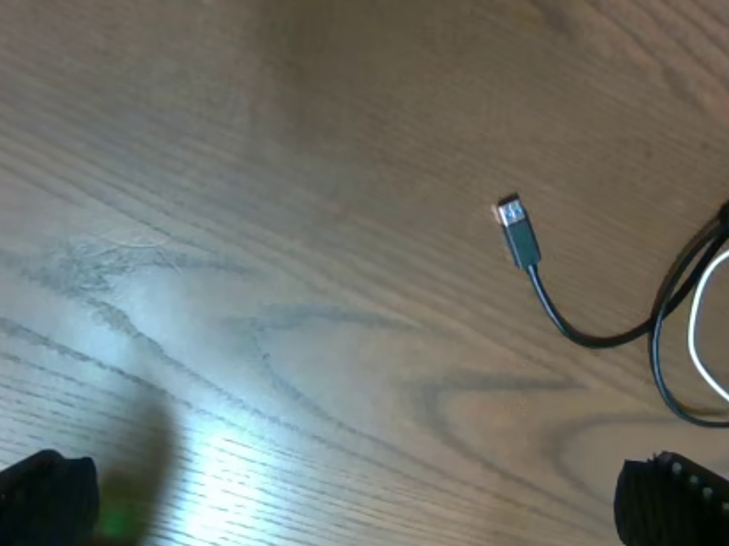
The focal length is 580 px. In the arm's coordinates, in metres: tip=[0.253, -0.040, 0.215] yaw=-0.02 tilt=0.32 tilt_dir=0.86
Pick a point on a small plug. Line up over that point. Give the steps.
Small plug: pixel (511, 217)
Going straight down, the gripper lands at: (271, 258)
Error right in the image ≈ 0.136 m
Error up in the image ≈ 0.022 m
Image right, in the arm's axes = (cos(yaw), sin(yaw)) = (cos(-0.02), sin(-0.02)) = (1.000, -0.020)
Image up, in the arm's axes = (-sin(yaw), cos(yaw)) = (0.020, 1.000)
Move = error right · image right + error up · image up = 0.136 · (1.000, -0.020) + 0.022 · (0.020, 1.000) = (0.136, 0.019) m
Target = tip + move = (0.253, -0.040) + (0.136, 0.019) = (0.389, -0.021) m
Length of the move = √(0.136² + 0.019²) = 0.137 m
Lined up before moving (within 0.02 m)? 0.137 ≥ 0.02, so no
